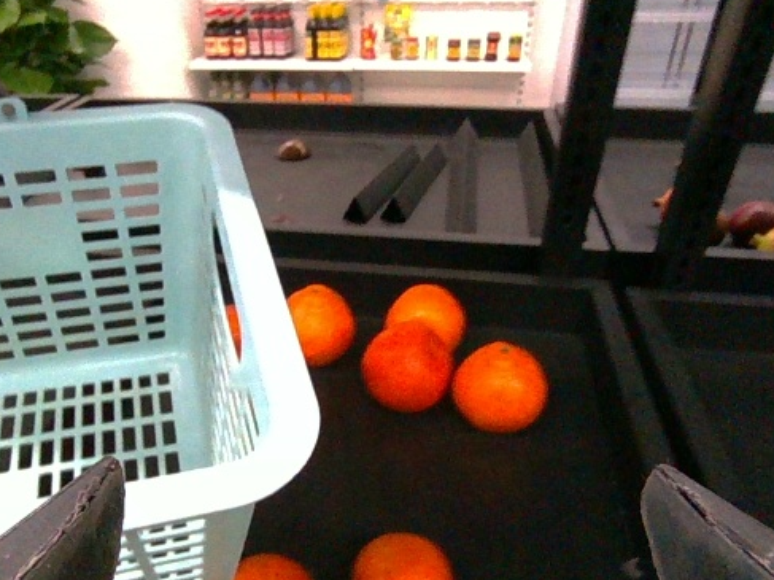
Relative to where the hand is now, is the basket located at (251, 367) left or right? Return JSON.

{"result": "left"}

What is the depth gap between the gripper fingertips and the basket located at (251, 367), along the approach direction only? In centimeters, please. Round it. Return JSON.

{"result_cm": 14}

